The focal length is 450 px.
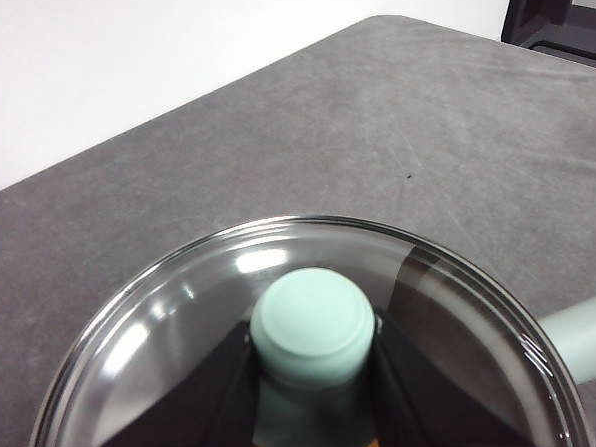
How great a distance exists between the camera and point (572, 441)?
12.7 centimetres

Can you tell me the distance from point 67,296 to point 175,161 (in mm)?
177

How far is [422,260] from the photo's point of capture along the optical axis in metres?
0.175

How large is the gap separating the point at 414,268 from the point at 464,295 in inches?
0.81

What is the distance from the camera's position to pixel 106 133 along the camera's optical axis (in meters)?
0.502

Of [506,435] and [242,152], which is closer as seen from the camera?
[506,435]

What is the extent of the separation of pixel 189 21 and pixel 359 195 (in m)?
0.283

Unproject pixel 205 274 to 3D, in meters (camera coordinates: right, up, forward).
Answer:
(-0.035, -0.019, 0.175)

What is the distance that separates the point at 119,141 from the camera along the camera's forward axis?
50.2 centimetres

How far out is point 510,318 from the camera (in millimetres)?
155

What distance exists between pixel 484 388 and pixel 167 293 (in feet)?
0.377

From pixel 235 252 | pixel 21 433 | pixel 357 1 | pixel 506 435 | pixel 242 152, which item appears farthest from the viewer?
pixel 357 1

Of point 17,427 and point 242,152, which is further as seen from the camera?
point 242,152

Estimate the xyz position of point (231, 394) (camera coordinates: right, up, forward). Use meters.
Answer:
(-0.012, -0.032, 0.085)

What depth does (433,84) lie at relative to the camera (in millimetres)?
582

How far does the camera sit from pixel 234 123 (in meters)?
0.522

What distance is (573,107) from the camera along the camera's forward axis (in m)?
0.533

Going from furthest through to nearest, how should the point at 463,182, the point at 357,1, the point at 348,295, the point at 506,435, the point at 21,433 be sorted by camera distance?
the point at 357,1 → the point at 463,182 → the point at 21,433 → the point at 348,295 → the point at 506,435

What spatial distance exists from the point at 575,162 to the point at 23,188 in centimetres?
54.6

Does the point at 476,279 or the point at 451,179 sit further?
the point at 451,179

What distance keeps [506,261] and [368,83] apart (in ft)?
1.047

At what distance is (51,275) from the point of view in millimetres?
366

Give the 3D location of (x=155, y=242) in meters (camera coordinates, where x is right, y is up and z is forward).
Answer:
(-0.120, -0.016, 0.388)
